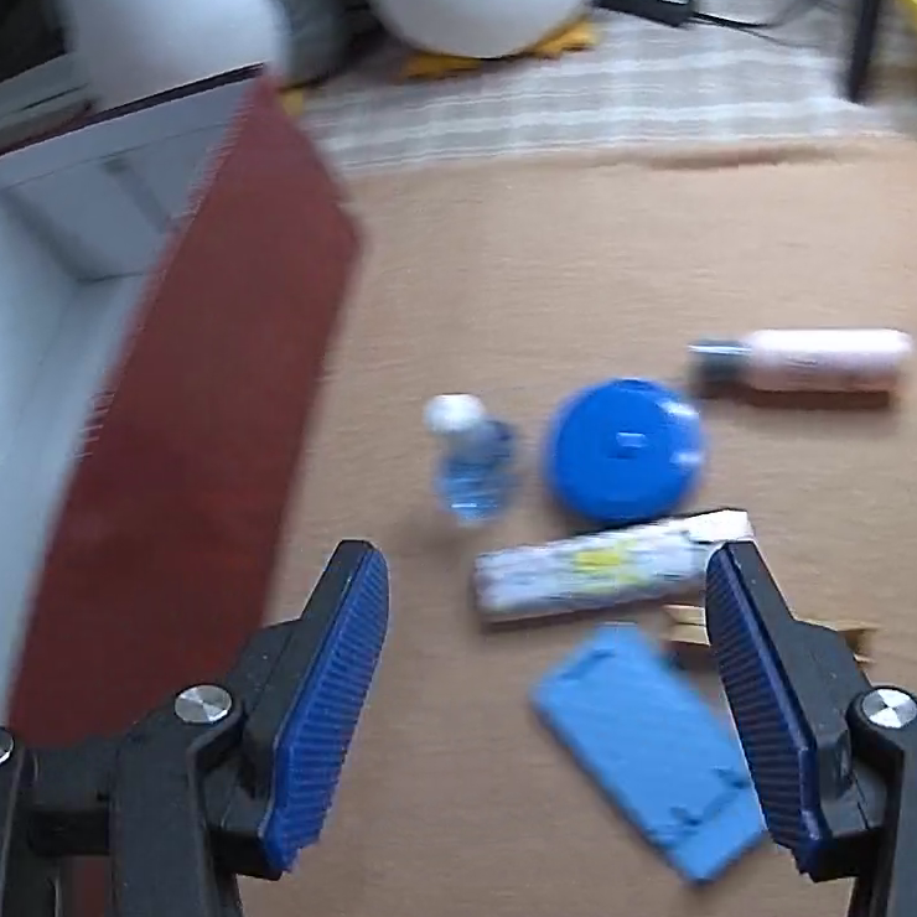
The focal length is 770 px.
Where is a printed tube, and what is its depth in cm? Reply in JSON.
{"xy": [604, 573], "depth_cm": 22.2}
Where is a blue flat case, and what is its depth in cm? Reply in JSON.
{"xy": [647, 754], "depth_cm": 19.5}
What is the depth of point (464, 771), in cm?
20.6
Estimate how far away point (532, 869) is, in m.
0.186
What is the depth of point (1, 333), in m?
0.317
